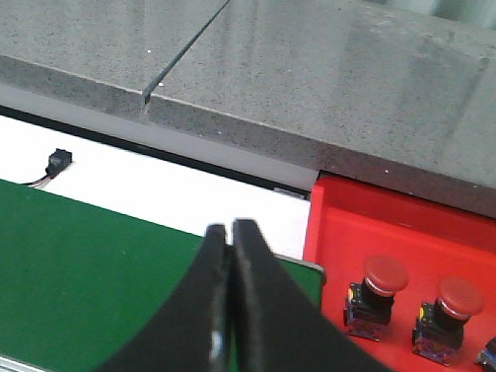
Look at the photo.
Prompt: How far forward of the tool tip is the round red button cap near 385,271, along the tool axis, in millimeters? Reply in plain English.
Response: Only counting the approach direction, the round red button cap near 385,271 is forward of the fingertip plane by 251 millimeters.

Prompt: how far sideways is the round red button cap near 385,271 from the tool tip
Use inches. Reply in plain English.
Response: The TCP must translate sideways to align with the round red button cap near 385,271, by 5.1 inches to the right.

